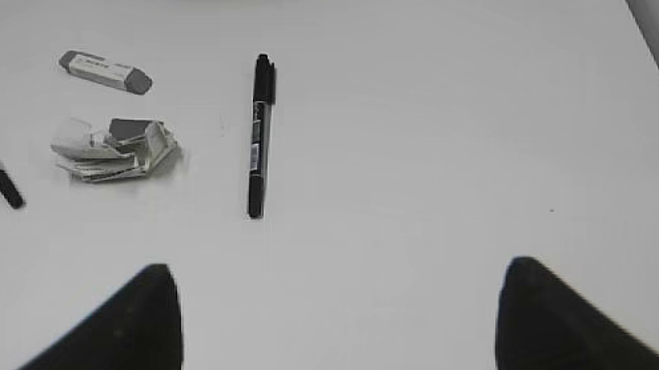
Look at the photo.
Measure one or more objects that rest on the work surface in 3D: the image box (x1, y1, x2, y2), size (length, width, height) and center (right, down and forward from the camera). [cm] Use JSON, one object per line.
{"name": "crumpled paper", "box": [51, 118, 178, 182], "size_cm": [7.2, 2.6, 3.5], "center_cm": [-13.1, -2.0, 40.7]}

